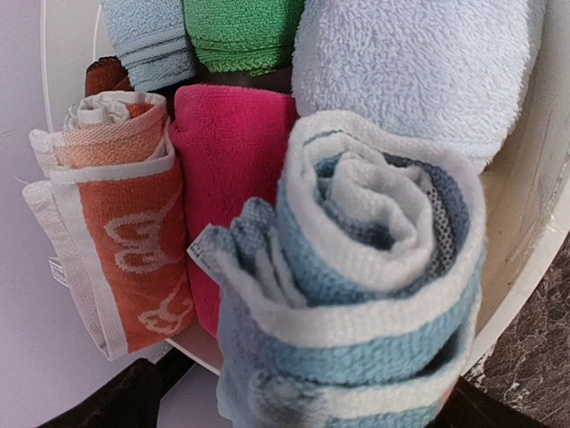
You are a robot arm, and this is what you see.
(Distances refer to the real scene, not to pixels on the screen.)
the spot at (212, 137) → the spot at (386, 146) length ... 7 cm
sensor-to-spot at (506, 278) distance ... 8 cm
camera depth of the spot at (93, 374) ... 28 cm
